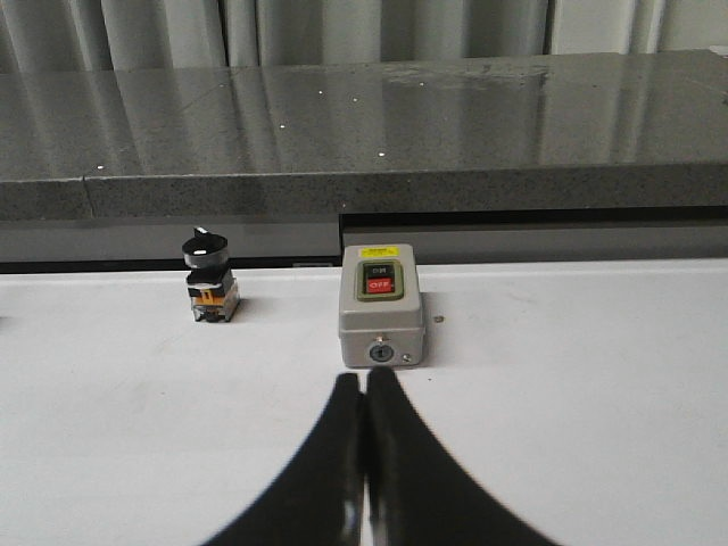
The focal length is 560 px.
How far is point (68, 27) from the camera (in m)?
1.039
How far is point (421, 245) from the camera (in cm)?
53.3
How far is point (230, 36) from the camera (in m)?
1.006
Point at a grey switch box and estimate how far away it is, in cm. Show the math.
Position in the image: (380, 300)
Endpoints: (339, 307), (421, 303)
Apparent size = √((421 - 339)² + (307 - 303)²) = 82 px
Actual size ≈ 5.6 cm
Depth = focal length · actual size / apparent size = 560 · 5.6 / 82 = 38.2 cm
